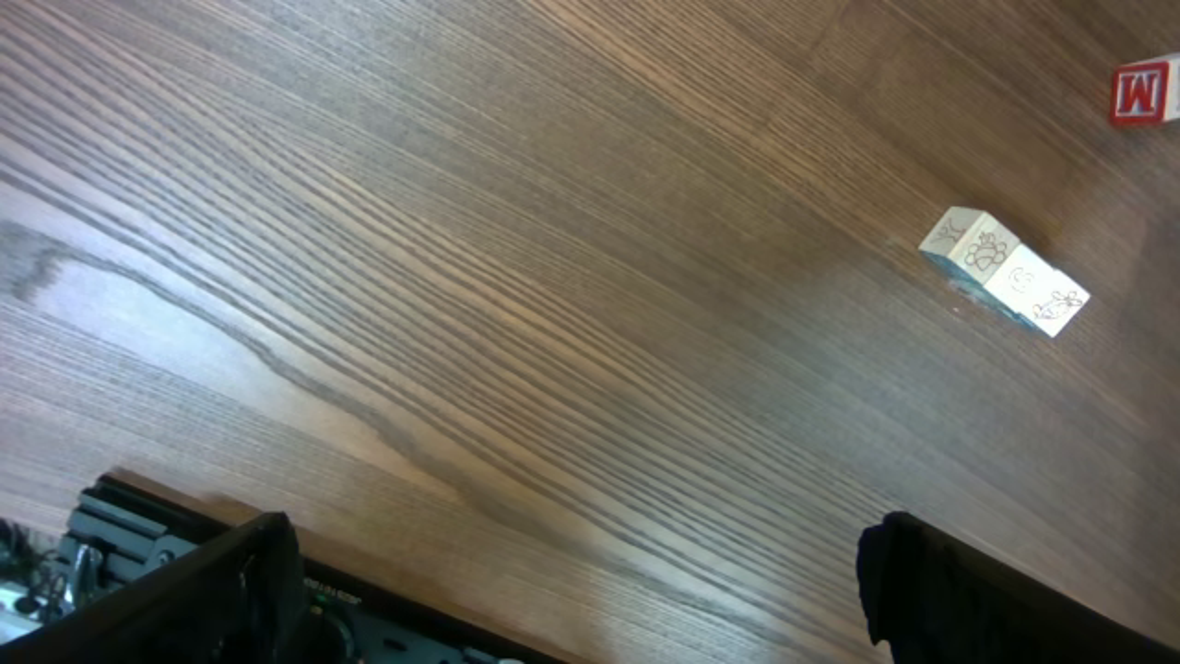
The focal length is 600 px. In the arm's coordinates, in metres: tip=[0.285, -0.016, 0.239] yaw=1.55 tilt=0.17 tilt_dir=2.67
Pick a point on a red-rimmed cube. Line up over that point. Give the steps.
Red-rimmed cube: at (1145, 91)
Spot straight below the gripper: (555, 261)
Error right in the image ≈ 0.312 m
Error up in the image ≈ 0.095 m
Image right, in the arm's axes = (cos(yaw), sin(yaw)) = (cos(1.55), sin(1.55)) = (0.021, 1.000)
Image up, in the arm's axes = (-sin(yaw), cos(yaw)) = (-1.000, 0.021)
Move = error right * image right + error up * image up = 0.312 * (0.021, 1.000) + 0.095 * (-1.000, 0.021) = (-0.088, 0.314) m
Target = tip + move = (0.285, -0.016) + (-0.088, 0.314) = (0.197, 0.298) m
Distance to move = sqrt((-0.088)^2 + 0.314^2) = 0.326 m
Already lined up (within 0.02 m)? 0.326 >= 0.02, so no
